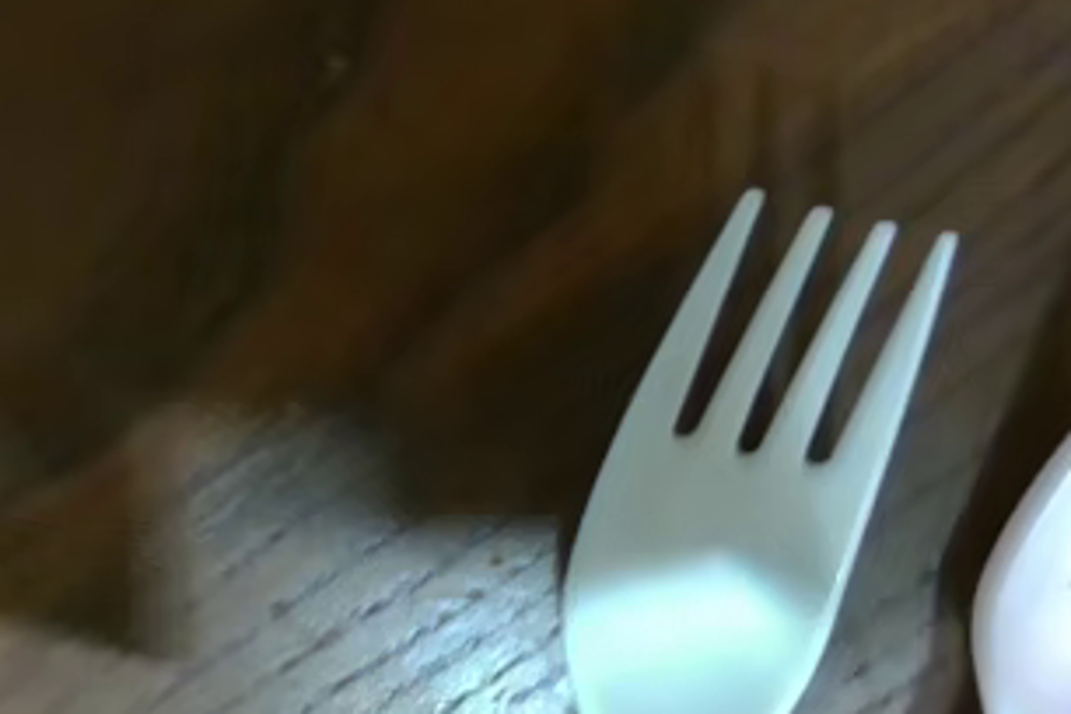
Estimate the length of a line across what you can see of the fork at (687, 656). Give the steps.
Actual size ≈ 2.4 cm
Endpoints: (565, 615), (800, 694)
Apparent size = √((800 - 565)² + (694 - 615)²) = 248 px
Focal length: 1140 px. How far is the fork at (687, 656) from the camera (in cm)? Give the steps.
Distance from the camera = focal length · actual size / apparent size = 1140 · 2.4 / 248 = 11.0 cm
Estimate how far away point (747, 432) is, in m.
0.105
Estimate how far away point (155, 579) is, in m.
0.110
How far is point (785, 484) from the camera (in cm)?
10.5
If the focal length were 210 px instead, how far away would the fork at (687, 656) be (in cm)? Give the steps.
Distance from the camera = focal length · actual size / apparent size = 210 · 2.4 / 248 = 2.0 cm
